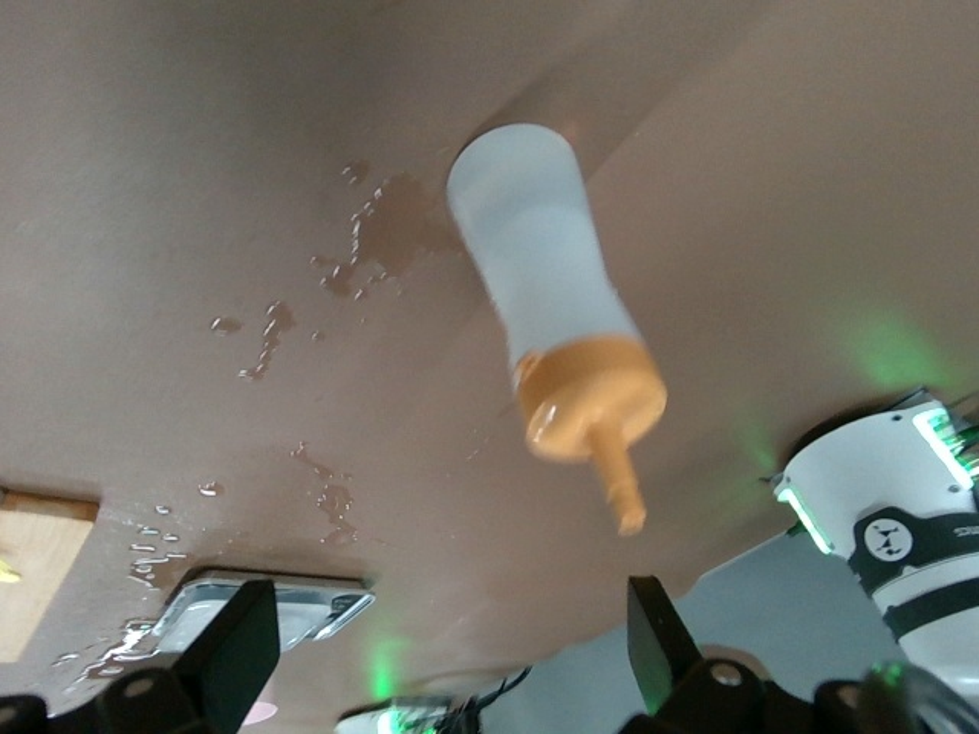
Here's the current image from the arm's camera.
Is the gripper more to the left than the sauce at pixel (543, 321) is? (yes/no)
yes

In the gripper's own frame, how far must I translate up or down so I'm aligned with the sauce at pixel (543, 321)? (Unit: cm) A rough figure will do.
Up by 7 cm.

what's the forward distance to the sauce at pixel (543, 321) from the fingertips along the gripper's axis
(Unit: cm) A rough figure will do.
6 cm.

